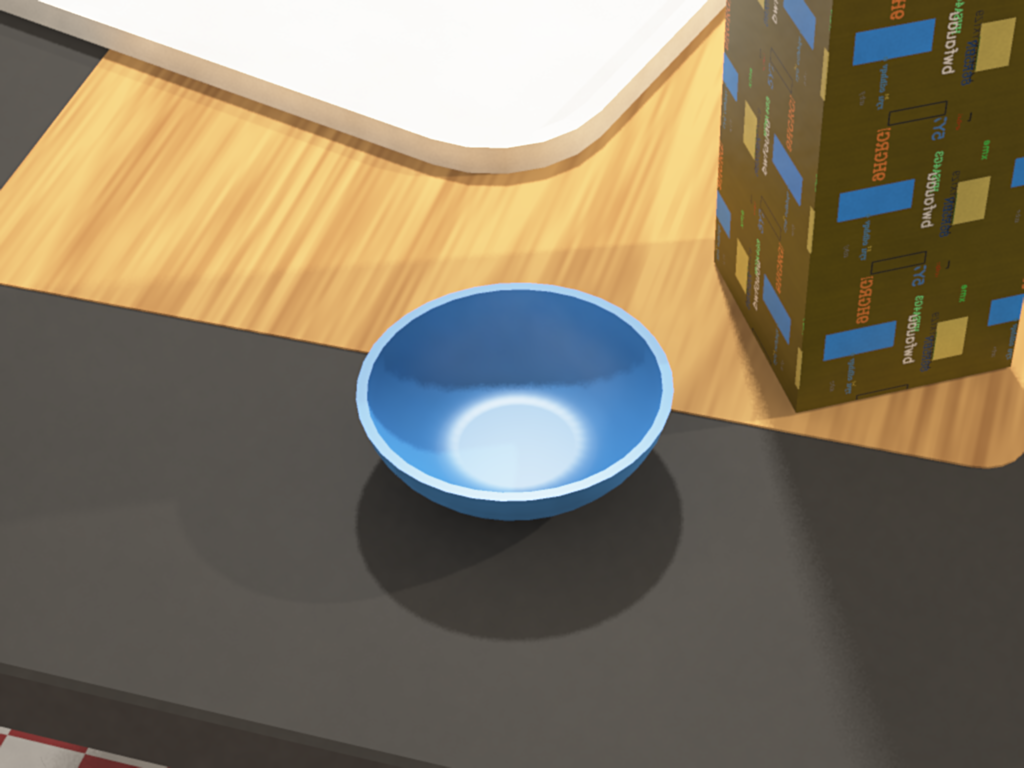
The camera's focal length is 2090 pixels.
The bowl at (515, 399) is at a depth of 24.5 in.
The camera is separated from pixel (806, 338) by 23.6 in.
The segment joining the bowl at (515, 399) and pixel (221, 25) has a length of 9.1 in.
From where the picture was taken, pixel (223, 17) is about 30.6 in away.
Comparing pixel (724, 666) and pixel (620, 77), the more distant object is pixel (620, 77).
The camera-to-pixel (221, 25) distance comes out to 30.5 in.
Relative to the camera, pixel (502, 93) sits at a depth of 29.0 in.
